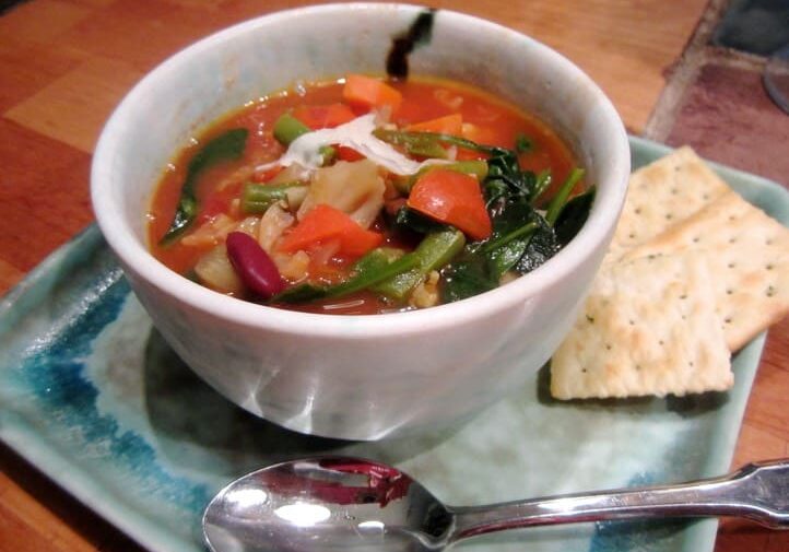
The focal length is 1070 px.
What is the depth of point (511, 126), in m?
0.316
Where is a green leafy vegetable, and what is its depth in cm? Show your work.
Location: (358, 280)
Edges: (272, 302), (414, 256)
Apparent span = sqrt((414 - 272)**2 + (302 - 256)**2) = 149 px
True span ~ 3.7 cm
Distance from the camera = focal length * true span / apparent span = 1070 * 3.7 / 149 = 26.6 cm
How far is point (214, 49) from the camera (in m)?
0.303
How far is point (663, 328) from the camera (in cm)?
29.0
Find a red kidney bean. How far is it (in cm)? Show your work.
Location: (254, 265)
Edges: (230, 233), (275, 294)
Apparent span = sqrt((275 - 230)**2 + (294 - 233)**2) = 76 px
True span ~ 1.8 cm
Distance from the camera = focal length * true span / apparent span = 1070 * 1.8 / 76 = 25.3 cm
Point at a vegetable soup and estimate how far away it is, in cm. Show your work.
Location: (367, 196)
Edges: (148, 215), (593, 189)
Apparent span = sqrt((593 - 148)**2 + (215 - 189)**2) = 446 px
True span ~ 11.8 cm
Distance from the camera = focal length * true span / apparent span = 1070 * 11.8 / 446 = 28.3 cm
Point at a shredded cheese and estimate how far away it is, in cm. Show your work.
Location: (352, 140)
Edges: (258, 166), (444, 162)
Apparent span = sqrt((444 - 258)**2 + (166 - 162)**2) = 186 px
True span ~ 5.2 cm
Distance from the camera = focal length * true span / apparent span = 1070 * 5.2 / 186 = 29.9 cm
